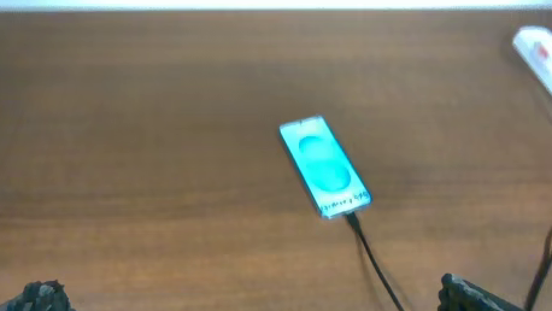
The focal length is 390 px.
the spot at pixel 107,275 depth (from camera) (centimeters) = 39.9
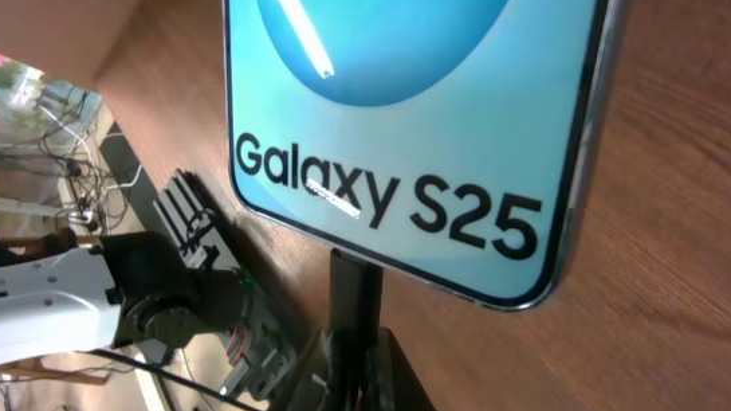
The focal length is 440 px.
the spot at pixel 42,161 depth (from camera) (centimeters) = 227.5
